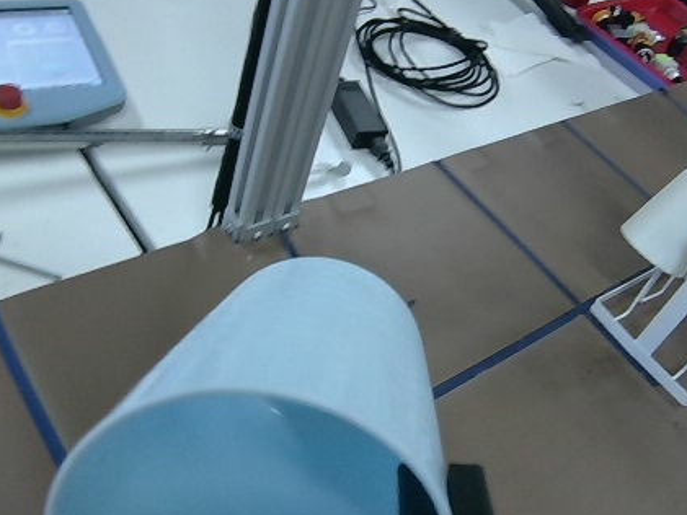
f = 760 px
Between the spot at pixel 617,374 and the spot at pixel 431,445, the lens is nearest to the spot at pixel 431,445.
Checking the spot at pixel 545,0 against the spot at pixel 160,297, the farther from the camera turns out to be the spot at pixel 545,0.
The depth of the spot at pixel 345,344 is 158 millimeters.
